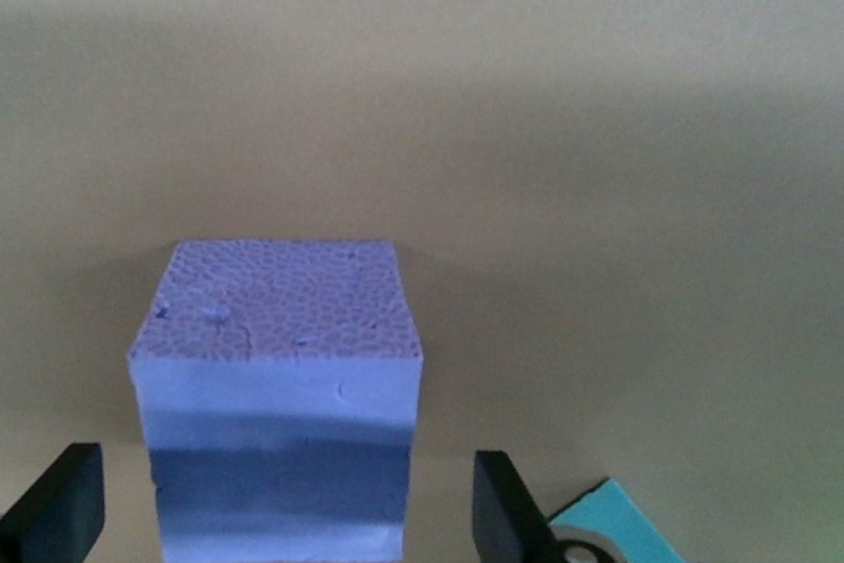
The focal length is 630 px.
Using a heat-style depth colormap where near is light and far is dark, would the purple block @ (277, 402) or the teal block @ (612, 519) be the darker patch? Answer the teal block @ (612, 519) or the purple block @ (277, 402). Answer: the teal block
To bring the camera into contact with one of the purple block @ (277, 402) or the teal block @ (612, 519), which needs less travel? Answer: the purple block
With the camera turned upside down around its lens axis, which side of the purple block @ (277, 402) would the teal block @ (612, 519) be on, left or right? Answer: left
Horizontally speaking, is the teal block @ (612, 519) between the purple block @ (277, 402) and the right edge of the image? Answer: yes
